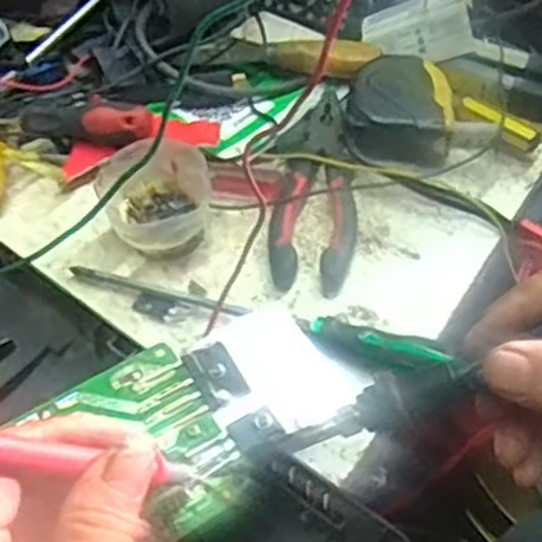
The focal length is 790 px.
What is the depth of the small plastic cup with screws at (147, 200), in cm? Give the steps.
Edges: (164, 138), (164, 258)
Real size parallel to the image plane ≈ 7.2 cm
Size in pixels = 258 - 138 = 120 px
Depth = focal length * real size / size in pixels = 790 * 7.2 / 120 = 47.4 cm
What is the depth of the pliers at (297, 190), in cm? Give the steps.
Edges: (337, 94), (320, 289)
Real size parallel to the image plane ≈ 12.4 cm
Size in pixels = sqrt((337 - 320)^2 + (289 - 94)^2) = 196 px
Depth = focal length * real size / size in pixels = 790 * 12.4 / 196 = 50.0 cm
